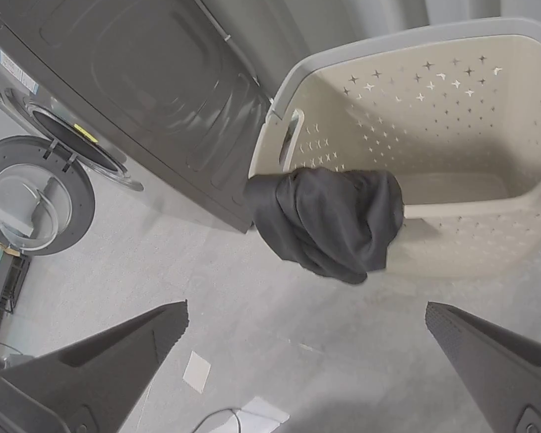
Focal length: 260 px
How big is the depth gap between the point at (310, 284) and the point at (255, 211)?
320 millimetres

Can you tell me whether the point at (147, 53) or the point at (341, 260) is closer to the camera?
the point at (341, 260)

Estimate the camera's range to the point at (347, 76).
367 millimetres

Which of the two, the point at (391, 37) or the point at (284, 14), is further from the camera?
the point at (284, 14)

